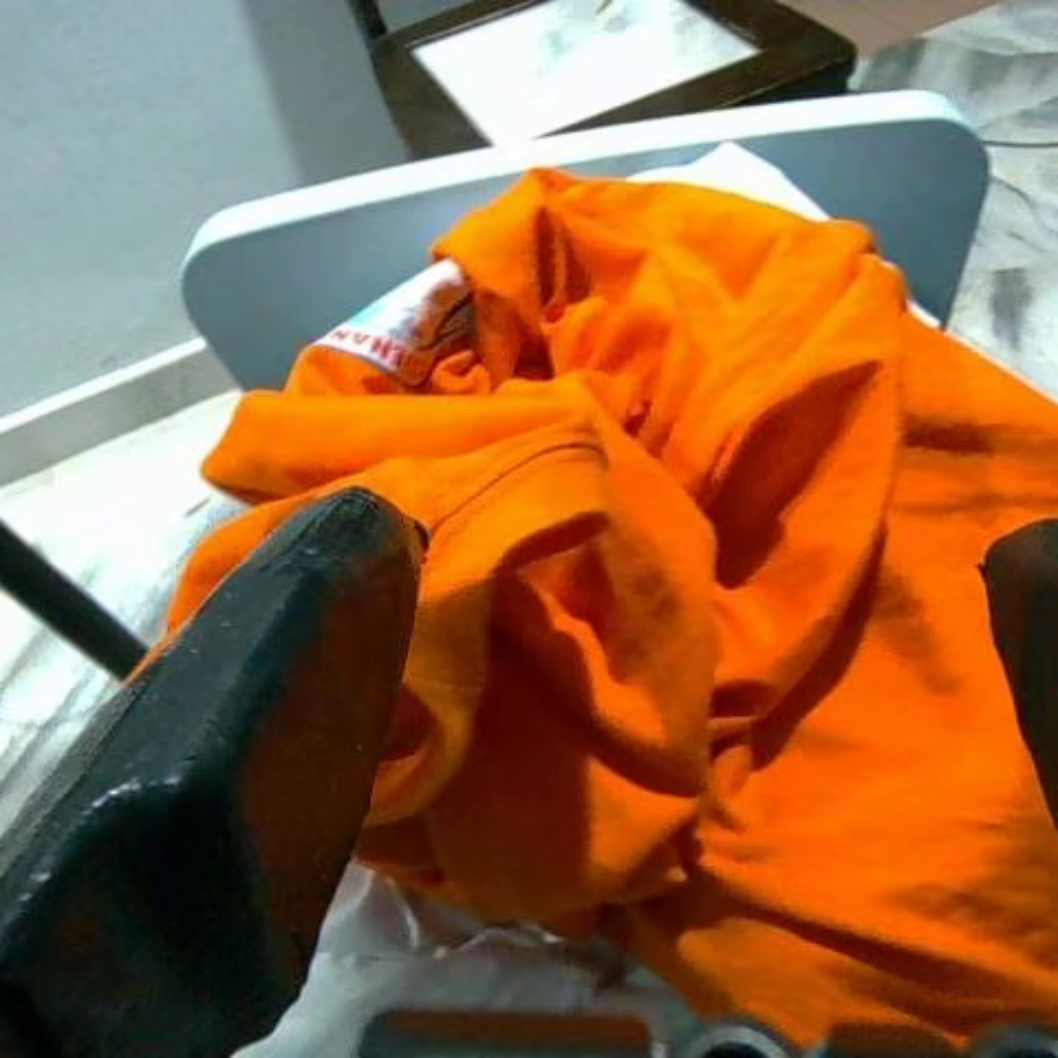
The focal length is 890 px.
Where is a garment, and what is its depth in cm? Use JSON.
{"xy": [691, 549], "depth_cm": 21.4}
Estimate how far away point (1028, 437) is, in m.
0.243
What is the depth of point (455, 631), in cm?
14.3
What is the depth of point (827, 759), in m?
0.214
